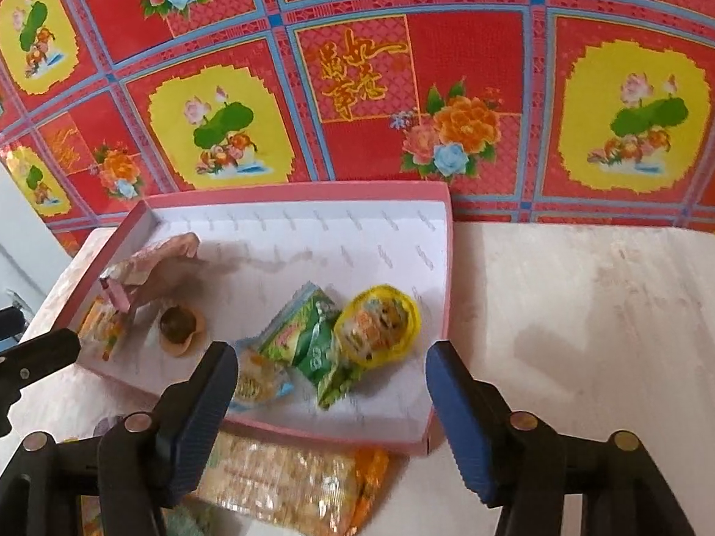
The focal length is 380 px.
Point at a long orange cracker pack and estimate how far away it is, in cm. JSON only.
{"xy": [297, 488], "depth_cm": 14.2}
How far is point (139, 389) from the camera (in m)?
0.184
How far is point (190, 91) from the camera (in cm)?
23.6
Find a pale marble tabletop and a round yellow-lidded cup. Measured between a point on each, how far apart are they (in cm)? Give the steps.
Pale marble tabletop: pixel (608, 329), depth ~ 17.1 cm
Round yellow-lidded cup: pixel (379, 323), depth ~ 17.3 cm
Gap in the image plane ~ 13.8 cm
Depth gap = 17.3 - 17.1 = 0.2 cm
Straight-line distance = sqrt(gap in the image plane**2 + depth gap**2) = sqrt(13.8**2 + 0.2**2) = 13.8 cm
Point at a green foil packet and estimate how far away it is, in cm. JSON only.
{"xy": [312, 345], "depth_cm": 18.4}
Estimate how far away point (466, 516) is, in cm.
13.1
